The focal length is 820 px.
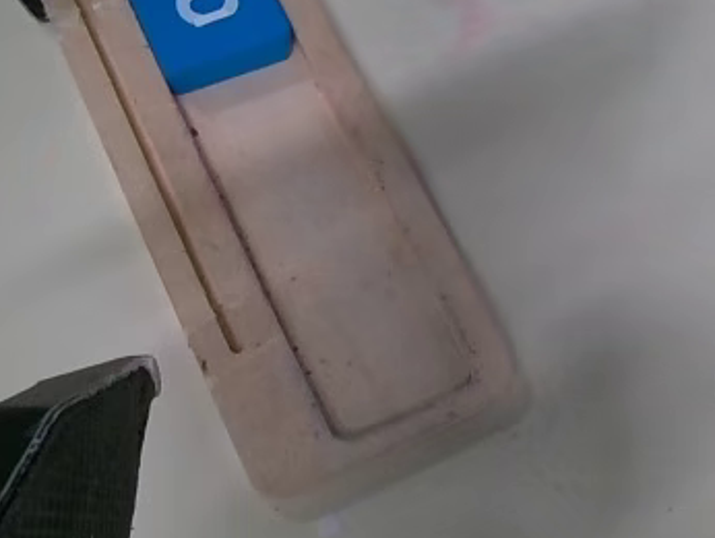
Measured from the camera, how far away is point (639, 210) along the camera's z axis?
7.96 inches

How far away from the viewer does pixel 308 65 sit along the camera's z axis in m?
0.214

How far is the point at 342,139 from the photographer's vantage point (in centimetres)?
20.5

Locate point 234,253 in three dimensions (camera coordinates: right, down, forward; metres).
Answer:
(-0.028, -0.003, 0.190)

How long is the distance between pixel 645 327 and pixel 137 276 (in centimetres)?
11.9

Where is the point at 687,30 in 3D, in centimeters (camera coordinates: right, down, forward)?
(9.1, -6.6, 22.7)

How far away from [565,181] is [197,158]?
9.1 cm

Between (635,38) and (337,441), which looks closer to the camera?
(337,441)

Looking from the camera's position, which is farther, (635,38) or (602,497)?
(635,38)

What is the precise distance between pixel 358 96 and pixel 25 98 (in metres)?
0.084

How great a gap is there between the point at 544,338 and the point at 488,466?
0.033 m

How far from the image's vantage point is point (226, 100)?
8.18 inches

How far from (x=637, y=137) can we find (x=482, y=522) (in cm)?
10.7

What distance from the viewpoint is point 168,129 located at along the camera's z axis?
20.3cm

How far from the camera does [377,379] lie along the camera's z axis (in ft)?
0.593

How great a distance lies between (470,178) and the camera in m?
0.204

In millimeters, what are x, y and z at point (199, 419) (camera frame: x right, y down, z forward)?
(-34, 33, 176)

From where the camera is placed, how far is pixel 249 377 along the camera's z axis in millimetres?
179

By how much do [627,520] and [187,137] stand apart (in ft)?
0.445

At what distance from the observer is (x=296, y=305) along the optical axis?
18.7 centimetres
